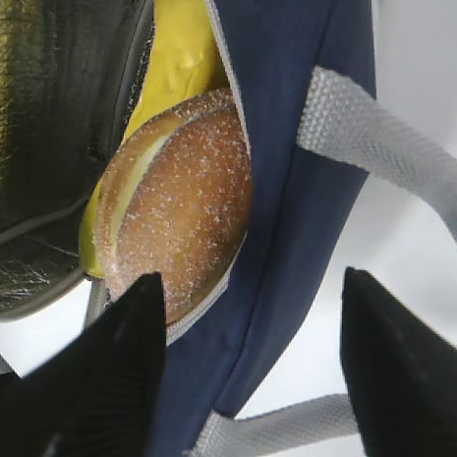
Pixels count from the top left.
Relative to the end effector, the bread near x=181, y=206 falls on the left.
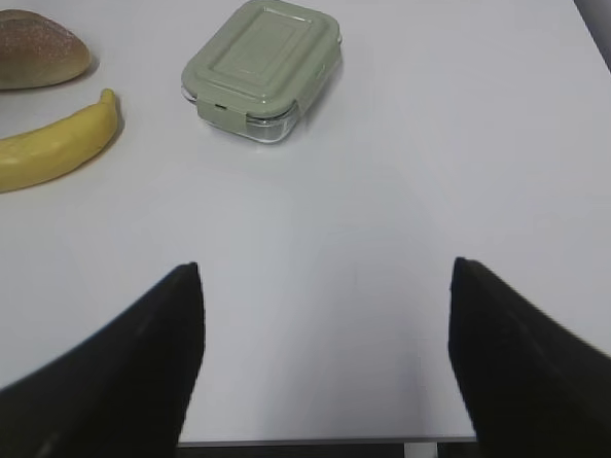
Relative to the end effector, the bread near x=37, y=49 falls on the left.
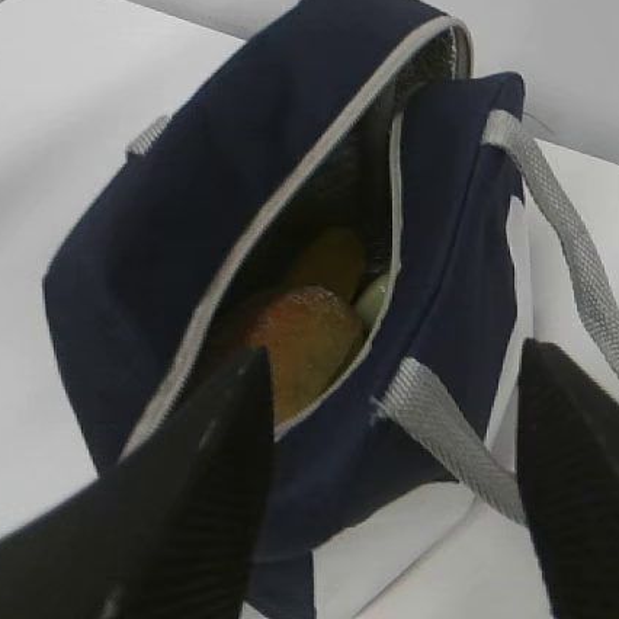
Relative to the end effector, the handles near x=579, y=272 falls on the right.
